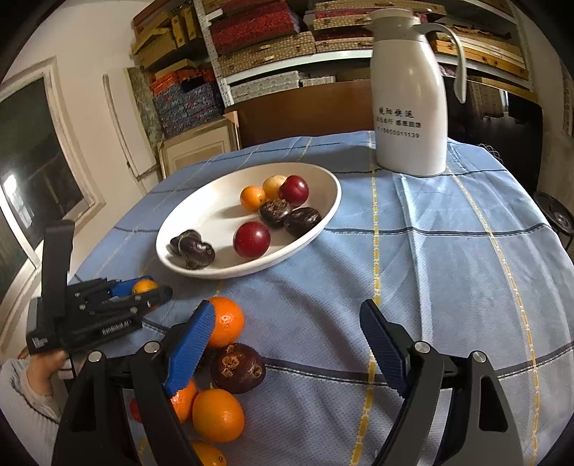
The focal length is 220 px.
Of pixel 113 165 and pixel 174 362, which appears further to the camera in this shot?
pixel 113 165

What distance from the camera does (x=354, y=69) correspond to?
2.774 ft

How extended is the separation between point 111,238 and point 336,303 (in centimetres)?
51.3

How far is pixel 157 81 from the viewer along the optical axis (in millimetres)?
1030

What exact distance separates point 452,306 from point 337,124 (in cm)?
107.3

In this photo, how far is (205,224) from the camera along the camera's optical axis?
0.32 metres

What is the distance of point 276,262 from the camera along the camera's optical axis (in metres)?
0.20

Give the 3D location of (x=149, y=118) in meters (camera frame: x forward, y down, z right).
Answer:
(1.148, -0.895, -0.991)

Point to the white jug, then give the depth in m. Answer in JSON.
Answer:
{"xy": [409, 108], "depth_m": 0.246}

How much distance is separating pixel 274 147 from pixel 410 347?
582mm

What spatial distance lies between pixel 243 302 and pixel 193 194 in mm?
235

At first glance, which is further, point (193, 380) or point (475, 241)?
point (475, 241)

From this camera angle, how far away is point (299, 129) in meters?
1.04

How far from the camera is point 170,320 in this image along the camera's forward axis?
201 mm

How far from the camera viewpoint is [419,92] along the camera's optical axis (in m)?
0.23

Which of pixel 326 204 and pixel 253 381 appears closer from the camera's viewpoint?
pixel 253 381

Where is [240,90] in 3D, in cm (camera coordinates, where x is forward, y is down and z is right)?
(101.1, -87.3, -27.1)

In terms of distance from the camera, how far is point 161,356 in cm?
6.7
